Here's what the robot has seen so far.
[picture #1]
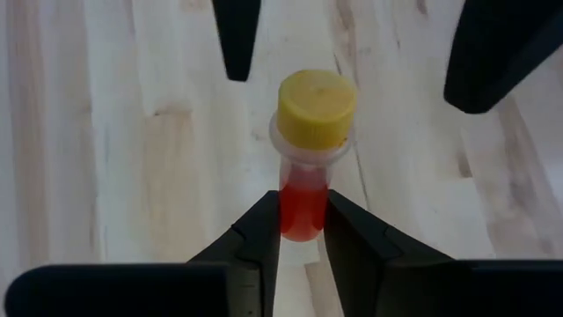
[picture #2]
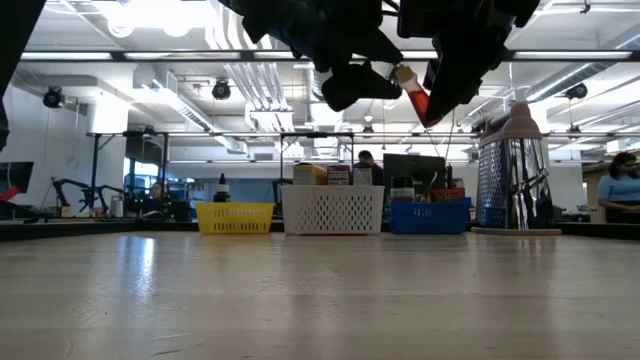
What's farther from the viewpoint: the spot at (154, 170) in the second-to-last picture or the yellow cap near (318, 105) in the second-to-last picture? The spot at (154, 170) in the second-to-last picture
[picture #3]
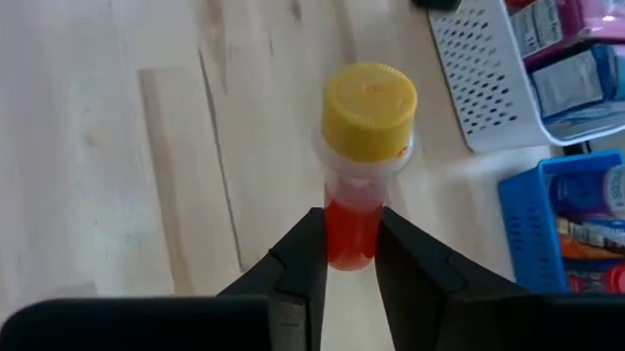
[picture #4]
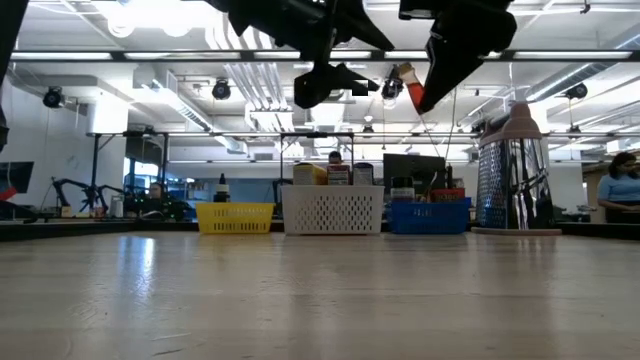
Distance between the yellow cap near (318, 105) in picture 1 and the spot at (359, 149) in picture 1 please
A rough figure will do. Roughly 19 centimetres
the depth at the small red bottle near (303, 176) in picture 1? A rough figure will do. Roughly 8 centimetres
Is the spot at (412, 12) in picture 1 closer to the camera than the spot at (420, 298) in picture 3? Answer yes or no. No
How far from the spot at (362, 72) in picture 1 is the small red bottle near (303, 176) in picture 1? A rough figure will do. Roughly 20 centimetres
